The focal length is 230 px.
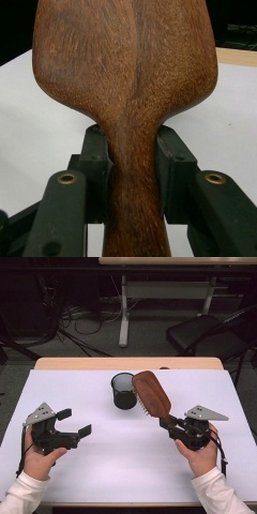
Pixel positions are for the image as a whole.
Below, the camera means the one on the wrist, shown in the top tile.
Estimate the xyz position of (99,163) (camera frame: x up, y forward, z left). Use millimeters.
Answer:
(-11, 72, 9)

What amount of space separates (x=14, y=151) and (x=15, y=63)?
30.7 cm

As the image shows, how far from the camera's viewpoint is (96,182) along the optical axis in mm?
72

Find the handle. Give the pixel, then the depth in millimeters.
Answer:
(134, 177), 83 millimeters

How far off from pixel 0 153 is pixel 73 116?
0.372 feet

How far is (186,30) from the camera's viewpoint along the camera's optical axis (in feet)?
0.300

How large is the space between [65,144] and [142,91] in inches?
9.15

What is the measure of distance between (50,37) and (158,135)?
58 millimetres

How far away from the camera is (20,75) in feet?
1.548

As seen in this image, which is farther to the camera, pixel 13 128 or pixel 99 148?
pixel 13 128

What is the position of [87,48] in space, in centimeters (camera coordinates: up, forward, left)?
(3.1, 9.0, 1.6)

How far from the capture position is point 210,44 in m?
0.096

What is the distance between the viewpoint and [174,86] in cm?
9.2

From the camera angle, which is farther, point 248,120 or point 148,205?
point 248,120

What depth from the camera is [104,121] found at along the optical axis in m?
0.090

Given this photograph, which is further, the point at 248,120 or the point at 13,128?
the point at 13,128

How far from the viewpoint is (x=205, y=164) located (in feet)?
0.823

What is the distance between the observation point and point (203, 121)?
29.9 centimetres
